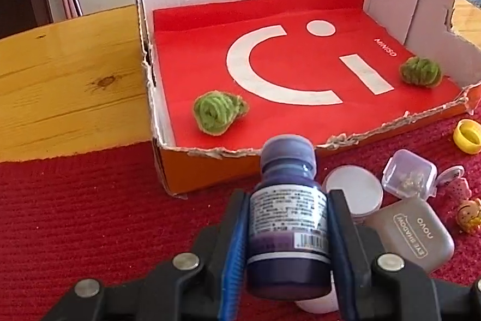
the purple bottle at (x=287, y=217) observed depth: 9.7 centimetres
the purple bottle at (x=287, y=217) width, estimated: 2.5 centimetres
